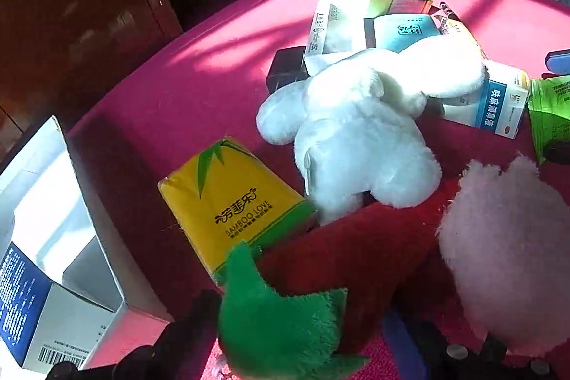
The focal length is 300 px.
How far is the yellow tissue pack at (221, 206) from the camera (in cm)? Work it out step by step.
Actual span: about 5.0 cm
Endpoints: (183, 232), (274, 173)
Span in pixels = sqrt((274 - 183)^2 + (232 - 173)^2) = 108 px
Depth = focal length * actual span / span in pixels = 300 * 5.0 / 108 = 13.9 cm
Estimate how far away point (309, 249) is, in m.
0.096
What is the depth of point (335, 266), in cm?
9.1
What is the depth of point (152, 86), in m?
0.284
